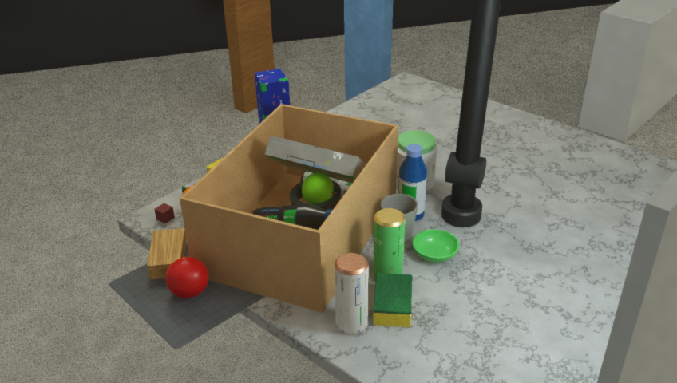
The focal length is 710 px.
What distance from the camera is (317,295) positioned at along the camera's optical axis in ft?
3.88

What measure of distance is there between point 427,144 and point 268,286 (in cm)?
46.1

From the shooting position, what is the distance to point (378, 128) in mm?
1412

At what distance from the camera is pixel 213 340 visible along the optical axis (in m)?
2.18

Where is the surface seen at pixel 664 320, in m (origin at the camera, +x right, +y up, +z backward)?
(0.371, -0.147, -0.803)

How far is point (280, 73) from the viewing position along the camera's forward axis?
60.47 inches

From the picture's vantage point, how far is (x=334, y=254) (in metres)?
1.19

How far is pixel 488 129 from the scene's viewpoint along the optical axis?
172.8 centimetres

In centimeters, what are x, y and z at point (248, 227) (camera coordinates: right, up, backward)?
(-14.8, -5.9, -116.2)

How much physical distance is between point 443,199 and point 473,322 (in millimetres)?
319

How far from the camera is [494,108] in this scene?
5.980 feet

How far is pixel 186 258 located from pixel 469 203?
1.811 ft

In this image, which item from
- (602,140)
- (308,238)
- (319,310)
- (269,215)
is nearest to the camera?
(308,238)

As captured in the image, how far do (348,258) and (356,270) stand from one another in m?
0.03

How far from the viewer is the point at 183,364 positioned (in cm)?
209.8

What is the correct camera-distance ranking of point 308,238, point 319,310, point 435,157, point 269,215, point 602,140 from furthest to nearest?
point 602,140 > point 435,157 > point 269,215 > point 319,310 > point 308,238

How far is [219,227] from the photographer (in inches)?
46.87

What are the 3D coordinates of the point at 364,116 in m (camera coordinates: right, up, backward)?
(0.066, 0.192, -1.797)

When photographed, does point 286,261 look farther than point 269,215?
No

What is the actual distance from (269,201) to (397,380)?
0.54 meters

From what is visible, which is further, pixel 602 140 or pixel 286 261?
pixel 602 140

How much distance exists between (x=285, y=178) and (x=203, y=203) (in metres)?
0.39

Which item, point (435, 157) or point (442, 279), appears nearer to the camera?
point (442, 279)
